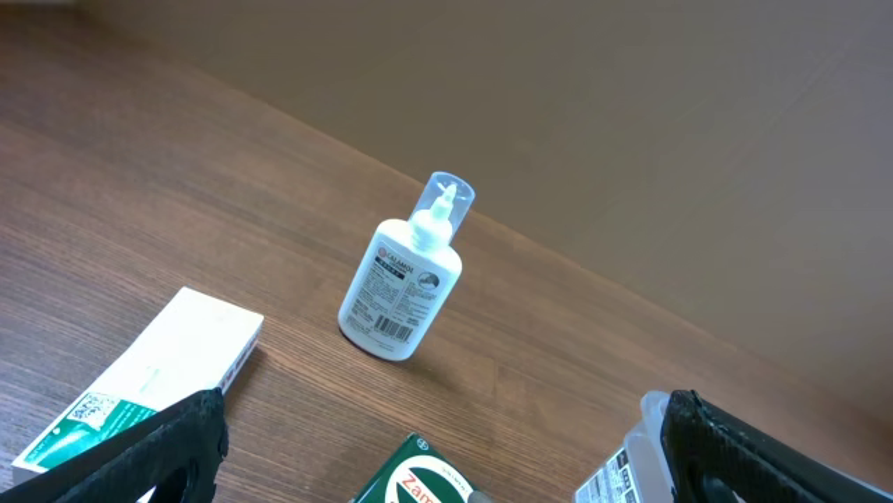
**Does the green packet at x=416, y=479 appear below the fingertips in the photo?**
Yes.

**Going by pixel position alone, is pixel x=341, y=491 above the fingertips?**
No.

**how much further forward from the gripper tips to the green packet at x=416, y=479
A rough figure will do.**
Roughly 9cm ahead of the tips.

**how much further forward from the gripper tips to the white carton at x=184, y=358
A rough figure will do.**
Roughly 11cm ahead of the tips.

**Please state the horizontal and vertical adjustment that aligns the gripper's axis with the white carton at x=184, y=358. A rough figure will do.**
Move 14cm to the left and 8cm down.

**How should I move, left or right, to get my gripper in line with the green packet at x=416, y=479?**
Left, no doubt.

